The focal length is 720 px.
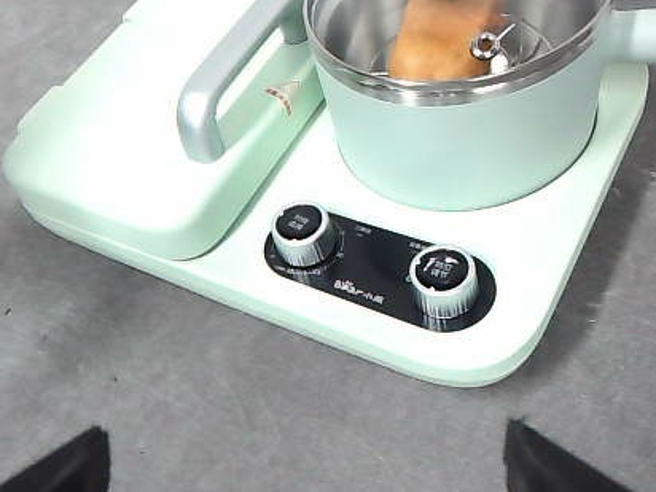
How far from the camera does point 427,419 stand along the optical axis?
15.39 inches

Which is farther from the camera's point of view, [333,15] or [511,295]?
[333,15]

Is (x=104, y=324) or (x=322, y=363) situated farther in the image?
(x=104, y=324)

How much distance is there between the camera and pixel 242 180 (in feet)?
1.400

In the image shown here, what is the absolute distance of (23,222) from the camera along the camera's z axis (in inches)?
21.73

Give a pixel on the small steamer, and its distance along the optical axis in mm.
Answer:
(470, 137), 360 mm

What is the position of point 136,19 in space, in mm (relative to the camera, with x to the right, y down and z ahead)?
(-141, -166, 532)

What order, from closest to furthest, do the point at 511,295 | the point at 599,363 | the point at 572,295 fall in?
1. the point at 511,295
2. the point at 599,363
3. the point at 572,295

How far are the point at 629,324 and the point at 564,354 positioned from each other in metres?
0.040

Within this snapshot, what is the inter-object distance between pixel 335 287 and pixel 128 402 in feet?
0.504

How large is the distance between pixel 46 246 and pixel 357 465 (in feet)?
0.966

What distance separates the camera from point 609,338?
400mm

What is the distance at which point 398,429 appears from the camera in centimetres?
39.1

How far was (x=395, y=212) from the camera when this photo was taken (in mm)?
414

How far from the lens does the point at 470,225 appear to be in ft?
1.303

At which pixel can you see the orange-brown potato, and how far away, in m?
[440, 32], 0.371 m

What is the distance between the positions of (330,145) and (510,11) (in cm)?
12.9

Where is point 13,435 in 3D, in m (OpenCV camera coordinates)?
(-0.195, 0.117, 0.436)

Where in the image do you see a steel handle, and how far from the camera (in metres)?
(230,66), 0.413 metres

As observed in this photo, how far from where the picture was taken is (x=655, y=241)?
432 millimetres
